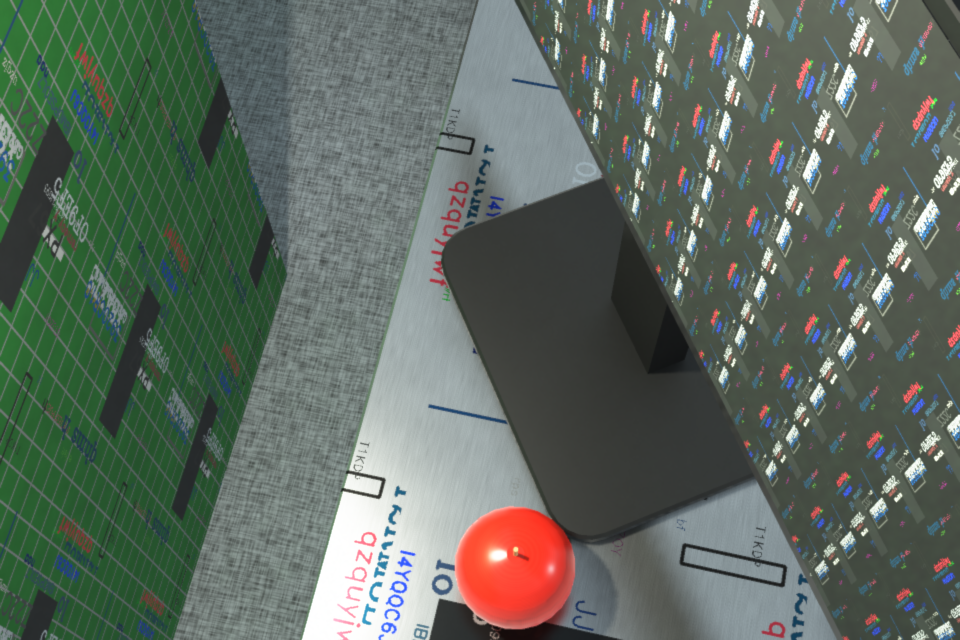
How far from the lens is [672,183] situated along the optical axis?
620 mm

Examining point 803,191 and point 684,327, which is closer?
point 803,191

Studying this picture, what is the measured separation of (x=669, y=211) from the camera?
0.64 m

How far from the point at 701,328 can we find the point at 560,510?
18.9cm

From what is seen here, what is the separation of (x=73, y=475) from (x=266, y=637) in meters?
0.48

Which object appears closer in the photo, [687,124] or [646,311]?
[687,124]

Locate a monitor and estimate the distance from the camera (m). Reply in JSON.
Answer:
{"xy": [765, 278], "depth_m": 0.550}

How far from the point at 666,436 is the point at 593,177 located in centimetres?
18.7

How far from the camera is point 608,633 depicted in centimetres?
78.2

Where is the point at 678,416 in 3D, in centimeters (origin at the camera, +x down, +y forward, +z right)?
(5.8, 82.3, 12.0)

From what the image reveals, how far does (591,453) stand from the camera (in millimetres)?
815

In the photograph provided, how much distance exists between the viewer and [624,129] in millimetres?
661

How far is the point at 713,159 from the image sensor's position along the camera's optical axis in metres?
0.56

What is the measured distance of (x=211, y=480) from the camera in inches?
62.55

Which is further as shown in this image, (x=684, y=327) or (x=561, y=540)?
(x=561, y=540)

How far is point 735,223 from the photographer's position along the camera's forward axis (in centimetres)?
56.0

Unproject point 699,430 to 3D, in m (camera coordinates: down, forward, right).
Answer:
(0.066, 0.820, 0.132)

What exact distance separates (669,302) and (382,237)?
109.6cm
